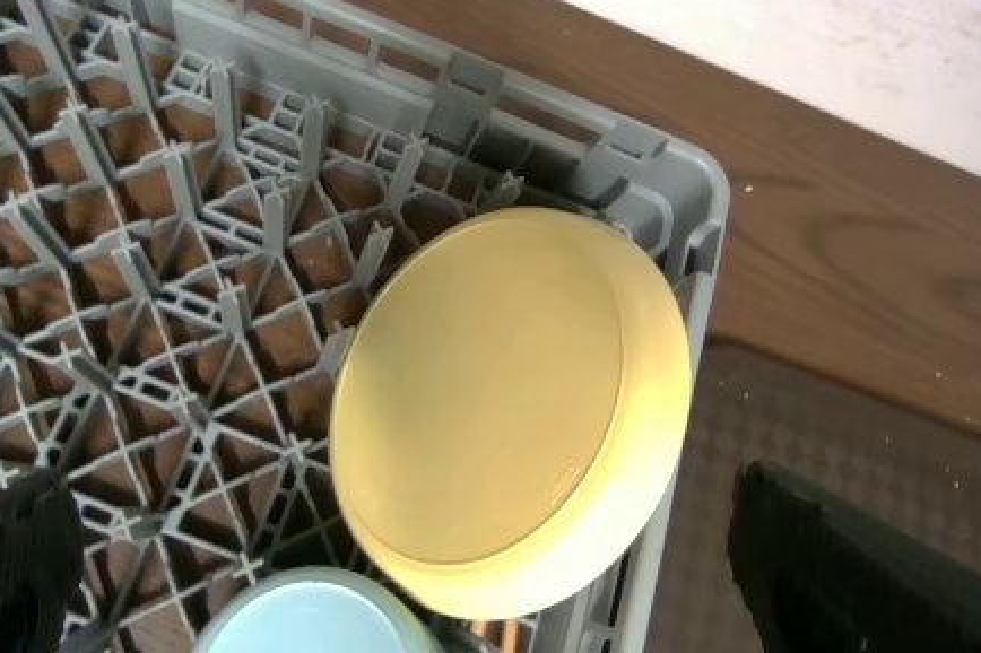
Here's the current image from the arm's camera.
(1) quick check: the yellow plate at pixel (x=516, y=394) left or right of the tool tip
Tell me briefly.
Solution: Right, I think.
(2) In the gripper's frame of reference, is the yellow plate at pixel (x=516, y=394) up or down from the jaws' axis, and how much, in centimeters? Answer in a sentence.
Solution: Move 11.3 centimetres down.
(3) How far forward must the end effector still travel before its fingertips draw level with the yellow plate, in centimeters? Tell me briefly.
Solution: 17.2 centimetres more.
